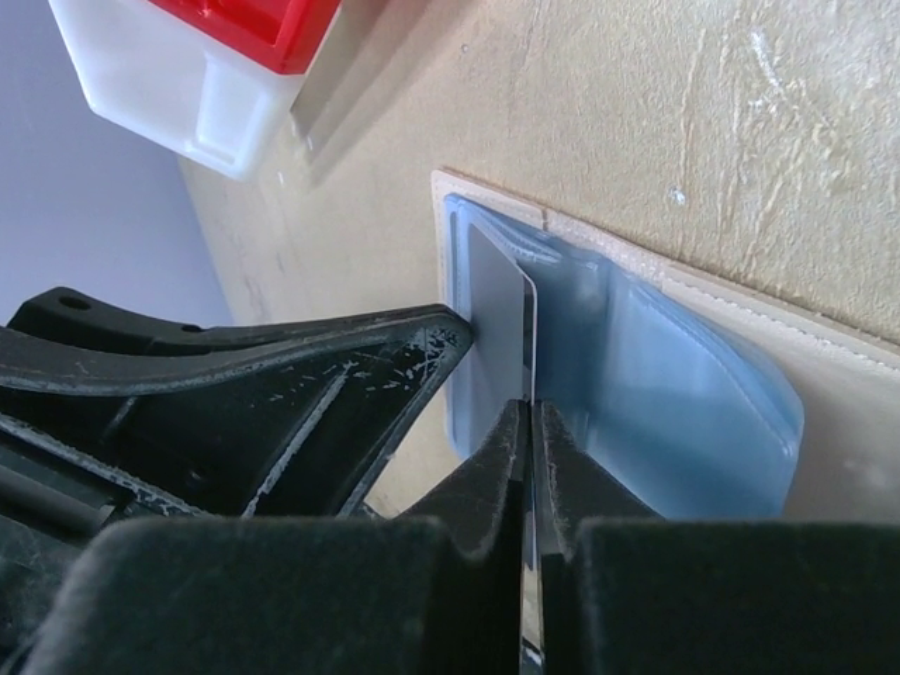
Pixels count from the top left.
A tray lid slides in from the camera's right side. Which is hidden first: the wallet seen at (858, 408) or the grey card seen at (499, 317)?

the wallet

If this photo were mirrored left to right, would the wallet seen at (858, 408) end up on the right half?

no

